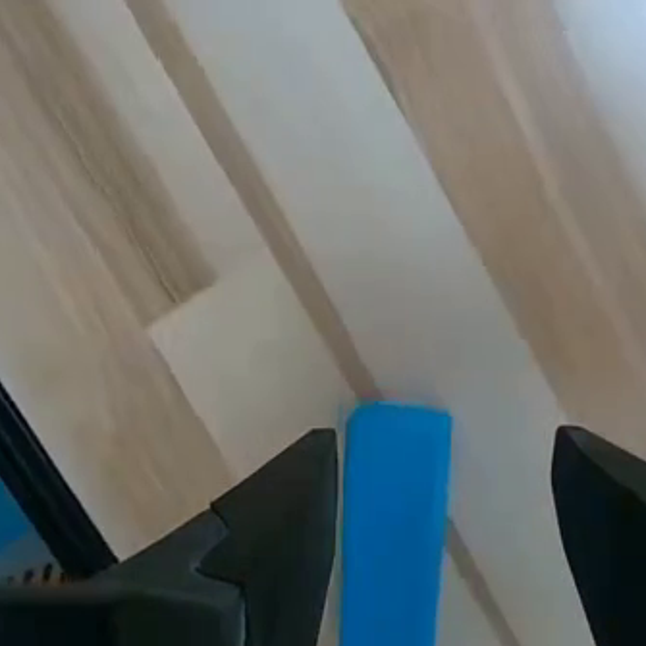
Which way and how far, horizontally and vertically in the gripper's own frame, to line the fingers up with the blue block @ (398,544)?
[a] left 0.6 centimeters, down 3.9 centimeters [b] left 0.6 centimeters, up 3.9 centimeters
a
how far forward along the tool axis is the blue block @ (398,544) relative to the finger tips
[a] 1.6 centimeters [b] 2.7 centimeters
b
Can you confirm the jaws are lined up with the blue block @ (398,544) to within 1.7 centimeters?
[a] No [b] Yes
a
